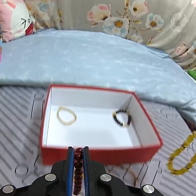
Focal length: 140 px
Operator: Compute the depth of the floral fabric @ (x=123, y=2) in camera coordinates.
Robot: 0.896 m
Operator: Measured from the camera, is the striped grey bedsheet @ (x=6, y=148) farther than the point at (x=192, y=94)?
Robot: no
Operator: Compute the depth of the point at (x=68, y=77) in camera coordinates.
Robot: 0.434 m
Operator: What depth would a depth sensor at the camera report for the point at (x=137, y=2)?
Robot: 0.892 m
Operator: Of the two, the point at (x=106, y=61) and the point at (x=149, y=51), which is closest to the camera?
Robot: the point at (x=106, y=61)
